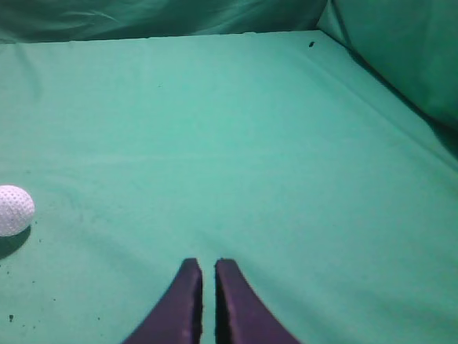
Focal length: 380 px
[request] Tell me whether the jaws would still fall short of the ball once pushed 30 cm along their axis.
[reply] no
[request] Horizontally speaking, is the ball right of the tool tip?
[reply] no
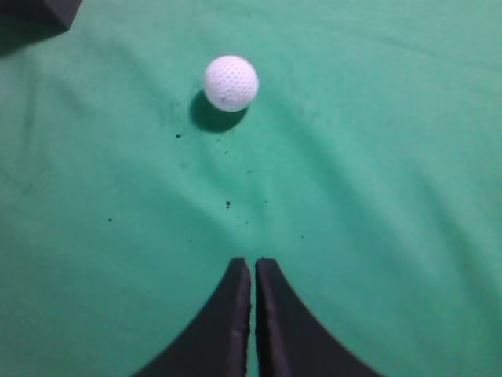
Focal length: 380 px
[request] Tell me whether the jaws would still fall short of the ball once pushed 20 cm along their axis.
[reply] no
